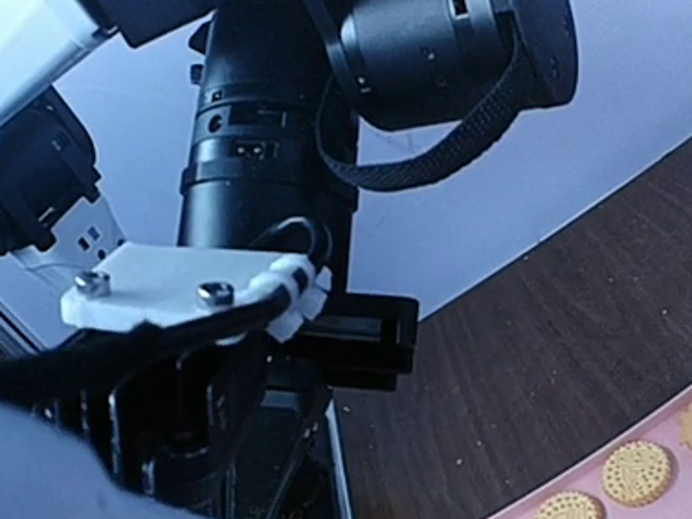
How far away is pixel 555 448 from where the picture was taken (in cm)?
44.1

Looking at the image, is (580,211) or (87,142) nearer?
(87,142)

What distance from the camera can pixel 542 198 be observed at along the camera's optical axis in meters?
0.68

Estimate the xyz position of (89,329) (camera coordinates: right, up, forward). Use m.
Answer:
(-0.048, -0.013, 0.109)

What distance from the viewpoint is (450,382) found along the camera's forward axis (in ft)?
1.85

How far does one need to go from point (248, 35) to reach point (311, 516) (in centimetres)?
44.5

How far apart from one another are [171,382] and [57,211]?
0.30 m

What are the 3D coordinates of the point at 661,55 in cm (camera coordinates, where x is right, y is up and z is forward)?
(36.2, 22.7, 62.2)

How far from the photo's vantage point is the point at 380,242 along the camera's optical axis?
26.68 inches

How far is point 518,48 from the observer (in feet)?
0.47

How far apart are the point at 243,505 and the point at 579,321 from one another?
426 mm

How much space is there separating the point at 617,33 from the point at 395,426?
0.47 meters

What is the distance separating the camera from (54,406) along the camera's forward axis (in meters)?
0.08

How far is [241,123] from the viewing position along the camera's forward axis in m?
0.18

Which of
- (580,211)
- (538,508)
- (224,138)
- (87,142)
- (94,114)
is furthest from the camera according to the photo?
(580,211)

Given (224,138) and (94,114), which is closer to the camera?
(224,138)

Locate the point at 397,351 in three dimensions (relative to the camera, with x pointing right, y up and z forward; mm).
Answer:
(14, -25, 172)

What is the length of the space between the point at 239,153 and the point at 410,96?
5.4 centimetres

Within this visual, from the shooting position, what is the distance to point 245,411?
0.372 feet

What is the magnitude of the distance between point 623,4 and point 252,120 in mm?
576

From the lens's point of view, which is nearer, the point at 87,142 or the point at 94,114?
the point at 87,142

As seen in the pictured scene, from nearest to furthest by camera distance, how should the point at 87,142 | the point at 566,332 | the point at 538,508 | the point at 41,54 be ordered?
the point at 41,54
the point at 87,142
the point at 538,508
the point at 566,332

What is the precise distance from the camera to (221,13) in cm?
19.5
